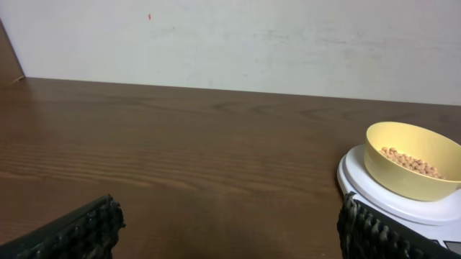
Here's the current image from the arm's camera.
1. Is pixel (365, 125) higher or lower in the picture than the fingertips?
higher
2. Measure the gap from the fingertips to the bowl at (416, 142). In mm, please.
346
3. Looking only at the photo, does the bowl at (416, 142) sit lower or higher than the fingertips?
higher
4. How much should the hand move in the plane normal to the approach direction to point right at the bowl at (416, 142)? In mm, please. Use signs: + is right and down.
[258, 87]
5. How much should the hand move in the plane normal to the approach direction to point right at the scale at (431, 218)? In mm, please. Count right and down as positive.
[223, 131]
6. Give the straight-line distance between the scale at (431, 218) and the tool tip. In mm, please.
285
